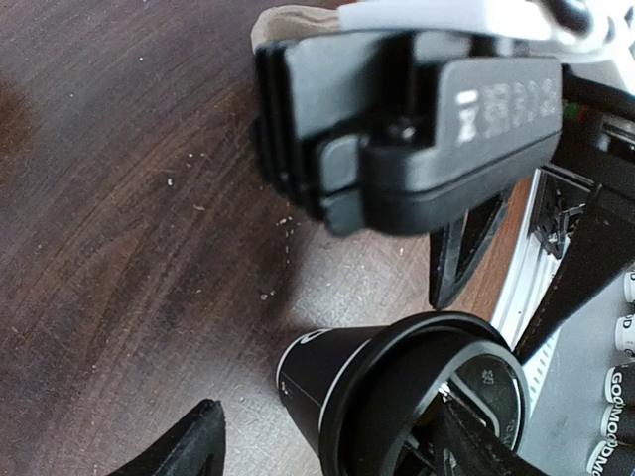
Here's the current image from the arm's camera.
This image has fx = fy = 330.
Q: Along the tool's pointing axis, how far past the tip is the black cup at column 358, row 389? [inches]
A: The along-axis distance from the fingertips to the black cup at column 358, row 389 works out to 0.3 inches.
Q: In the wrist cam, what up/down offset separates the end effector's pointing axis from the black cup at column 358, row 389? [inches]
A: Aligning the fingers with the black cup at column 358, row 389, as seen in the wrist camera, takes a vertical move of 0.3 inches up.
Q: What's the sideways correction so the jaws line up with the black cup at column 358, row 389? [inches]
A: To line the gripper up with the black cup at column 358, row 389, it needs to move 0.3 inches to the right.
